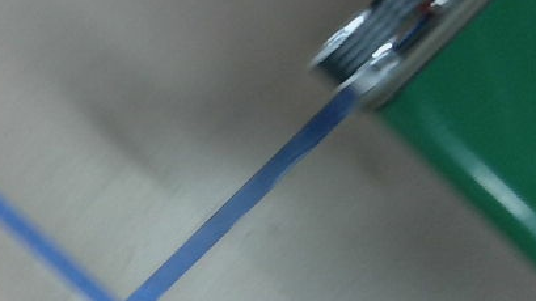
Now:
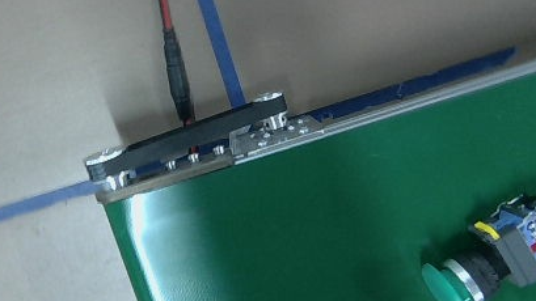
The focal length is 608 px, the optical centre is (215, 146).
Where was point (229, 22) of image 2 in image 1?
out of view
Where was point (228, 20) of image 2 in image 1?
out of view
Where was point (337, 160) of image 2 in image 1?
out of view
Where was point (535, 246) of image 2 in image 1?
out of view
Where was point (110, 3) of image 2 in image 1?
out of view
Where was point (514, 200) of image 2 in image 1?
out of view
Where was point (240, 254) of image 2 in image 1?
out of view
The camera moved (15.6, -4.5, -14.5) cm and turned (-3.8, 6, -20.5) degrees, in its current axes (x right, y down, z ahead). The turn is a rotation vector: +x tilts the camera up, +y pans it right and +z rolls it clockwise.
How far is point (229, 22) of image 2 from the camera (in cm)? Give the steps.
Match in image 1: out of view, so can't triangulate
Depth ≈ 39.7 cm
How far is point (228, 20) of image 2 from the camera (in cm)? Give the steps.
Match in image 1: out of view, so can't triangulate
Depth ≈ 39.6 cm
